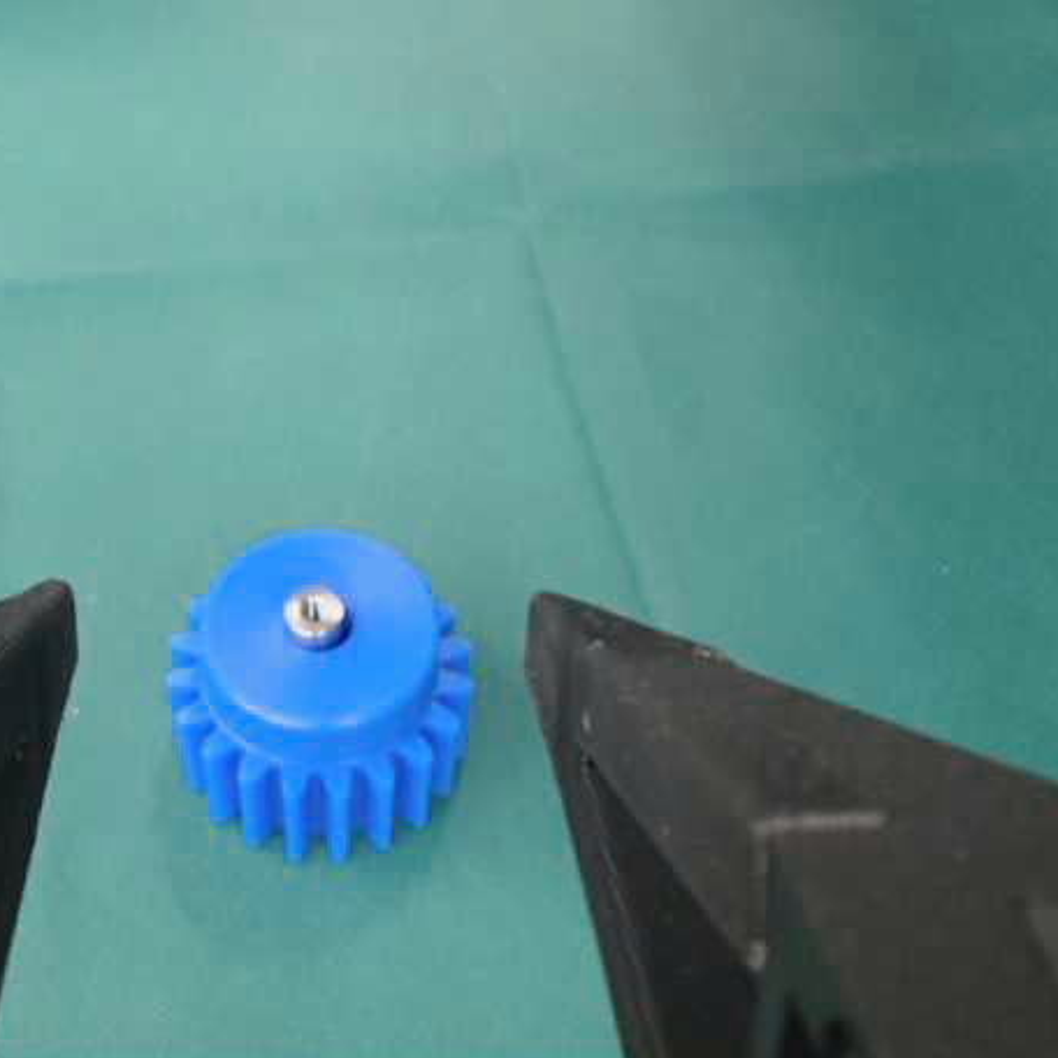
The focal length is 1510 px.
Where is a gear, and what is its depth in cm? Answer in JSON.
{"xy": [316, 683], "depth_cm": 29.7}
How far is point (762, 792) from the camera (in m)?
0.102
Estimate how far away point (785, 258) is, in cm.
42.8
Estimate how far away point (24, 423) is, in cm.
39.5
